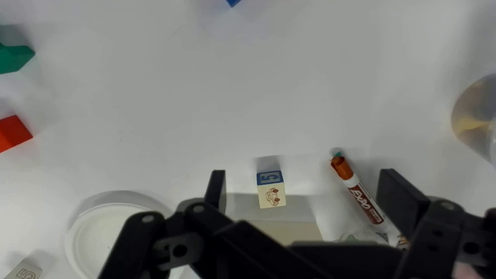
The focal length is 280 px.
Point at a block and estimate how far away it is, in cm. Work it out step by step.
Location: (271, 190)
Opposite edges: (268, 171), (273, 207)
Span in the image = √((273 − 268)² + (207 − 171)²) = 36 px
True span ≈ 4.1 cm
Distance = focal length × true span ÷ span in the image = 280 × 4.1 ÷ 36 = 31.9 cm
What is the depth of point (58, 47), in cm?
28.8
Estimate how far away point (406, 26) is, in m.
0.284
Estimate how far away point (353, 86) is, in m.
0.304
